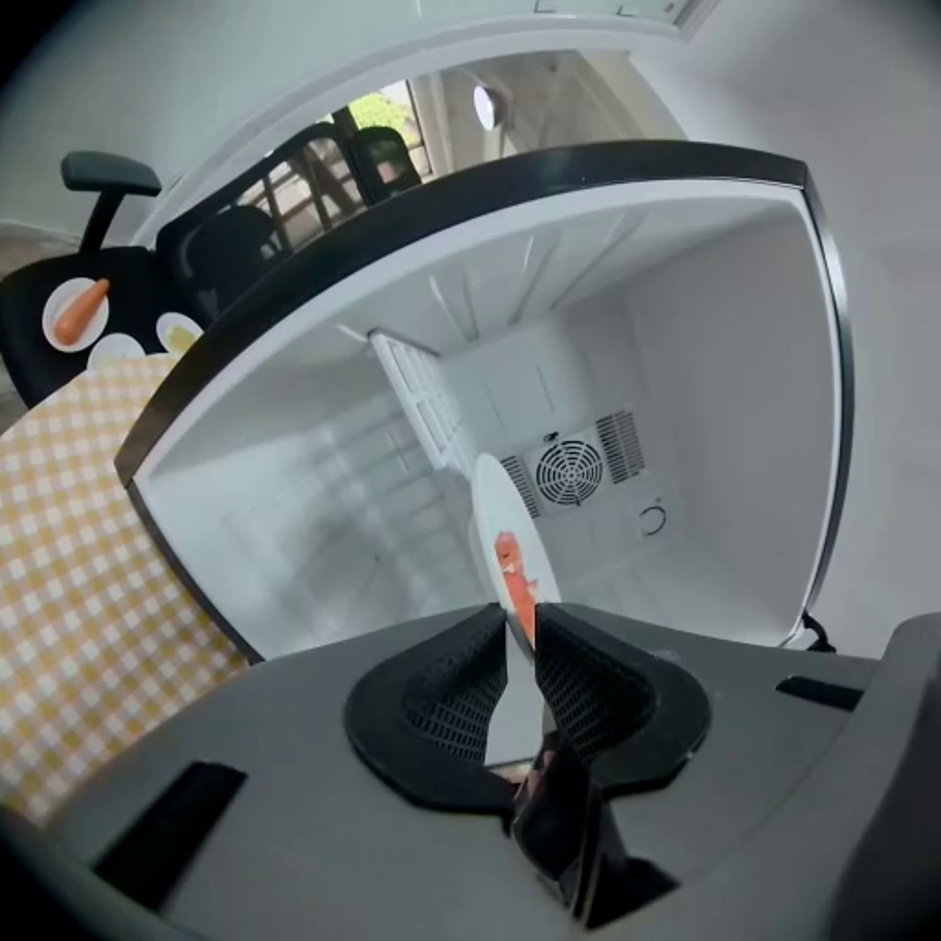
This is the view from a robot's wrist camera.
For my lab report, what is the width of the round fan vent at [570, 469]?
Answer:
Just about 8.1cm.
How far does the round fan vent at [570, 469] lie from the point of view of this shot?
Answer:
31.9cm, roughly.
